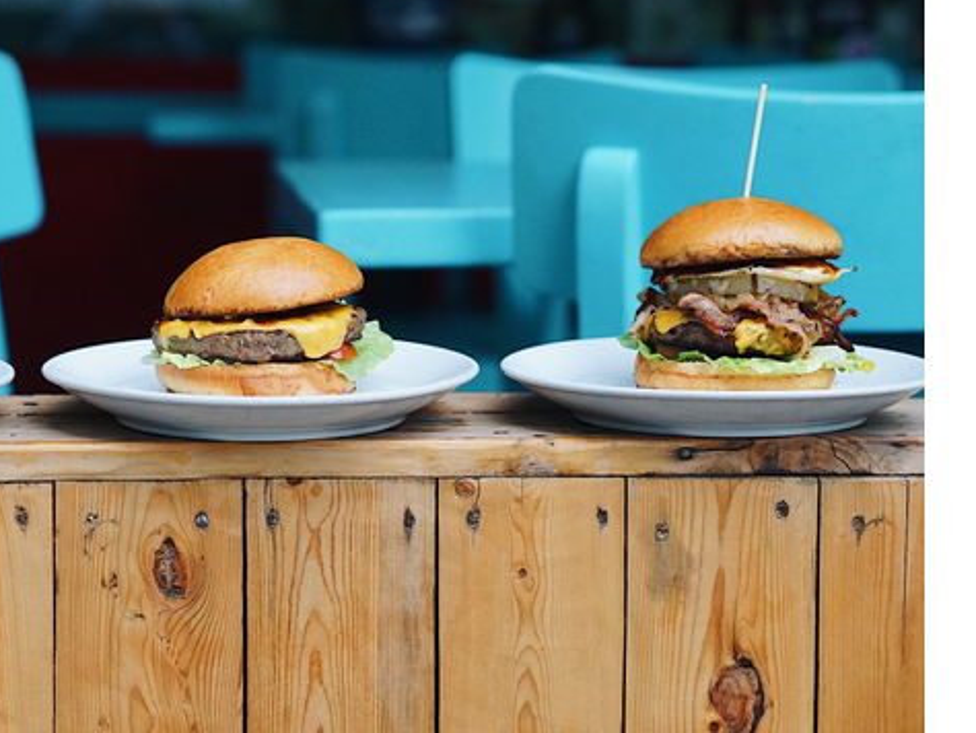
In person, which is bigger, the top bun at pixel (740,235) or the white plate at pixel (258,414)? Probably the white plate.
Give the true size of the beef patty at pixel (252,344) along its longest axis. I'd guess 0.4 feet.
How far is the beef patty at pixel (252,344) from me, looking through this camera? The beef patty at pixel (252,344) sits about 4.2 feet away.
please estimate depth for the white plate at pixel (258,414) It's roughly 4.1 feet from the lens.
